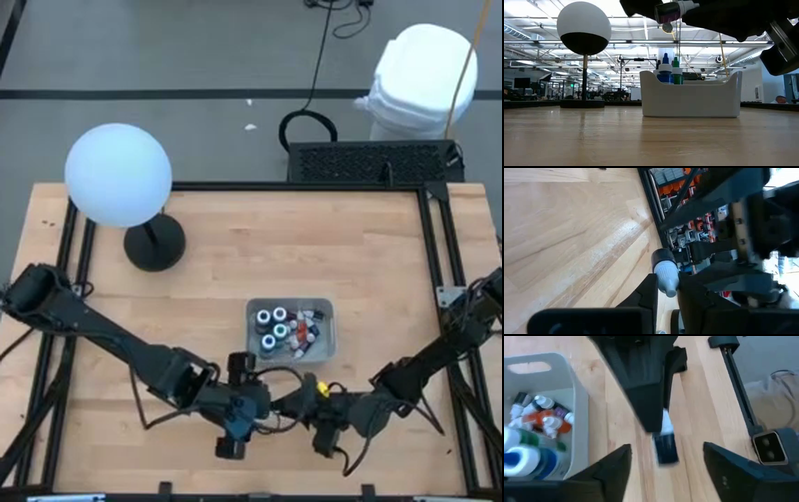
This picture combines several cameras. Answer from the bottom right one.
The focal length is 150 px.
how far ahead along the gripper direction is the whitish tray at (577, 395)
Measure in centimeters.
11.8 cm
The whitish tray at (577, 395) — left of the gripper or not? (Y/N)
Y
